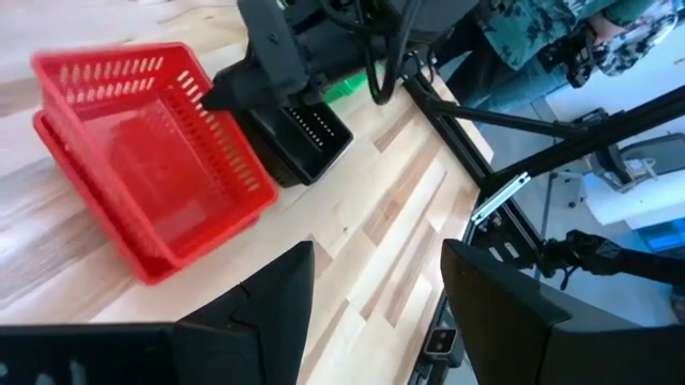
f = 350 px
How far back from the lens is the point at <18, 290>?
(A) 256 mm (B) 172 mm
(A) 256 mm
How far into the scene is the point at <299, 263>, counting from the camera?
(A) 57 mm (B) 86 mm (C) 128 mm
(B) 86 mm
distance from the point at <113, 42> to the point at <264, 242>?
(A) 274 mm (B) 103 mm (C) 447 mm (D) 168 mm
(A) 274 mm
